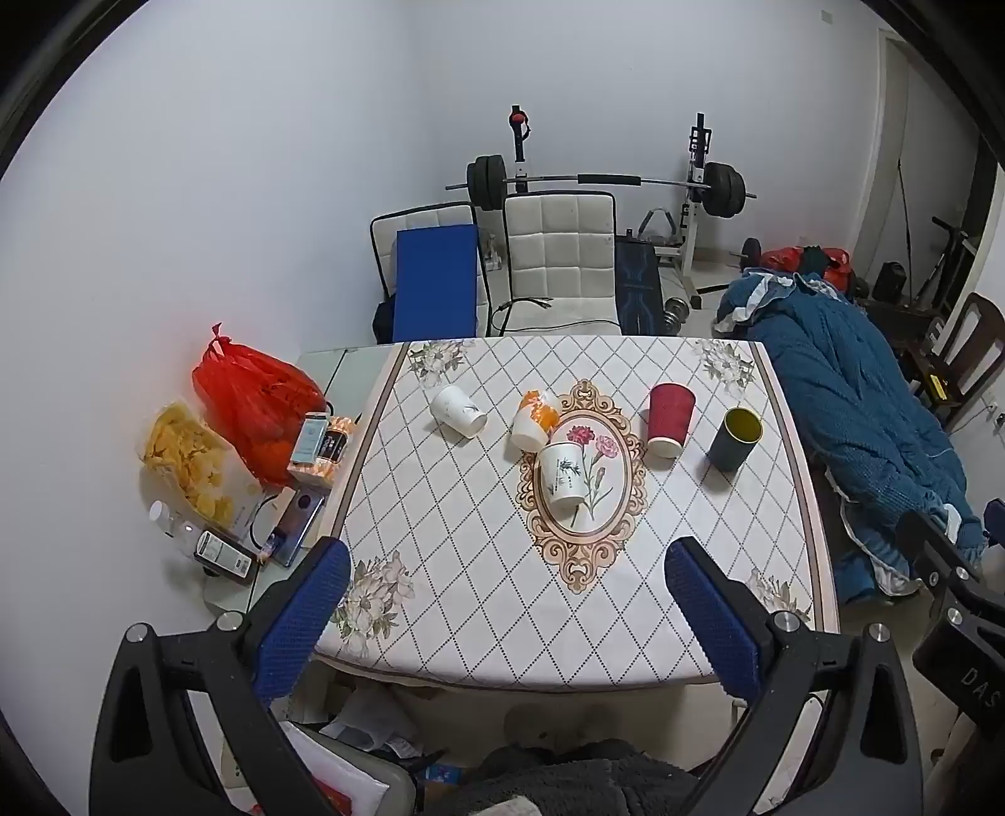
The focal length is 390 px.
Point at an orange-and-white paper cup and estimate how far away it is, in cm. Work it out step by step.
Position in the image: (534, 419)
Edges: (520, 449), (545, 401)
Apparent size = sqrt((545 - 520)^2 + (449 - 401)^2) = 54 px
Real size: about 9.0 cm
Depth = focal length * real size / apparent size = 390 * 9.0 / 54 = 65.0 cm
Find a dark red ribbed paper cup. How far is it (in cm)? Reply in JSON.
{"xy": [669, 419], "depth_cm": 59.9}
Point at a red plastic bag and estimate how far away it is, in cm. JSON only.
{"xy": [252, 402], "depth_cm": 62.1}
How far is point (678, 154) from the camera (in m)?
1.671
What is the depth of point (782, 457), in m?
0.593
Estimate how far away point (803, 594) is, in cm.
43.9
